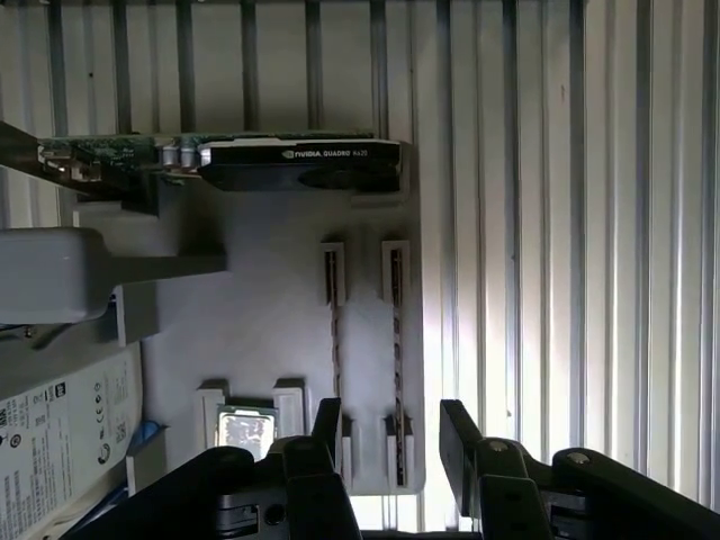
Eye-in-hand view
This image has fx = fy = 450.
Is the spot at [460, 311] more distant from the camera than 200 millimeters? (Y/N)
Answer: Y.
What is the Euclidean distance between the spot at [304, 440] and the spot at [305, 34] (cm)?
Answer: 23.9 centimeters.
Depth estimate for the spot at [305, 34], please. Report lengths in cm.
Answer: 26.2 centimeters.
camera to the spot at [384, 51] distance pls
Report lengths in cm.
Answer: 26.2 centimeters.
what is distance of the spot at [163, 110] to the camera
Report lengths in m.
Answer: 0.266 meters.
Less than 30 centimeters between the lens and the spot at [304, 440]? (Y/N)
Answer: Y.
